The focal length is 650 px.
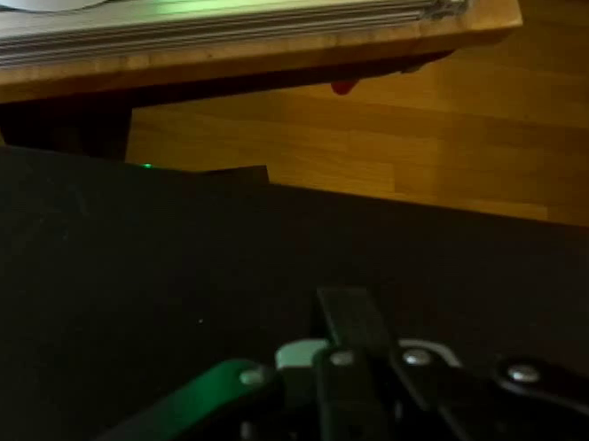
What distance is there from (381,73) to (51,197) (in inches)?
14.07

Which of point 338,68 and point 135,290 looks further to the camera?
point 338,68

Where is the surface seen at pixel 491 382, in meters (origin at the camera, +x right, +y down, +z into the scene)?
(0.037, 0.031, 0.125)

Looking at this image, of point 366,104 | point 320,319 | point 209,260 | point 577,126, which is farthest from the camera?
point 577,126

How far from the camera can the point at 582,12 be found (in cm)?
148.5

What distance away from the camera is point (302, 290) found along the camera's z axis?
0.24 metres

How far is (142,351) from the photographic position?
21.7cm

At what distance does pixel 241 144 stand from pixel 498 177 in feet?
1.72

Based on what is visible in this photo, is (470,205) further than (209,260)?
Yes

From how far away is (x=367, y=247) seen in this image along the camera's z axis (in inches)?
9.72

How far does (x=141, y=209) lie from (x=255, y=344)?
0.205 feet

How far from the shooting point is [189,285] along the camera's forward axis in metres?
0.23

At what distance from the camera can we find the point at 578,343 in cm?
26.6

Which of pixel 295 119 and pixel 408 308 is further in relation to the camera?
pixel 295 119

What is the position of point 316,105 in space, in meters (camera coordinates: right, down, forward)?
(0.038, -0.217, 1.259)

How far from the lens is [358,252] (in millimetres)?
246

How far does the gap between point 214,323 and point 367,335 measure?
0.10 metres

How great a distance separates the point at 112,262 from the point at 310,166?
3.365 ft

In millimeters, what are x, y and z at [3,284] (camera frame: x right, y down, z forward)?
(-97, 21, 208)

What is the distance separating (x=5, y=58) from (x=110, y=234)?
0.19 metres

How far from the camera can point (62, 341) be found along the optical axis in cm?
21.0

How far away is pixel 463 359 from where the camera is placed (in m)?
0.25

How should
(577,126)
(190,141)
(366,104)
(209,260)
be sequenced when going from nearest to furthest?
(209,260) < (190,141) < (366,104) < (577,126)
